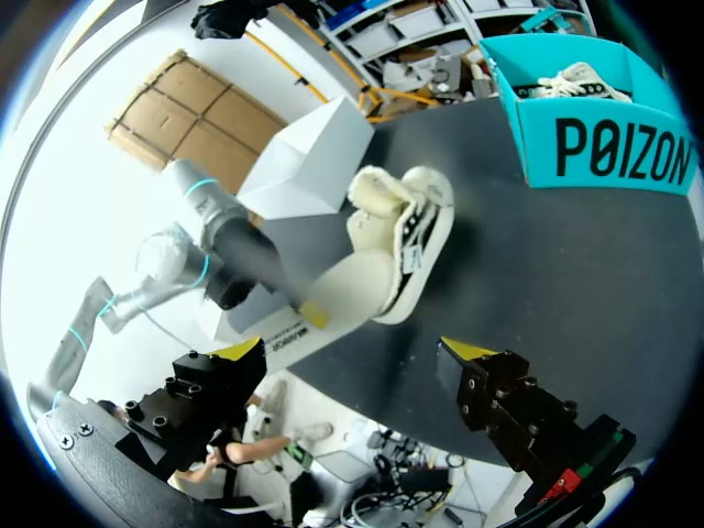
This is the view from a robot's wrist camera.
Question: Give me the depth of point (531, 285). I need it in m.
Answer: 0.226

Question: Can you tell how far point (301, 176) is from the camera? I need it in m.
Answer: 0.444

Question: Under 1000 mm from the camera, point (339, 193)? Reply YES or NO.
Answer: YES.

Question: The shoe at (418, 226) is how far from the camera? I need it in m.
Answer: 0.294

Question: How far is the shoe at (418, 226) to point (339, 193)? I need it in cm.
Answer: 28.1

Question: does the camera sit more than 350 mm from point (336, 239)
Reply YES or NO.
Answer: YES.

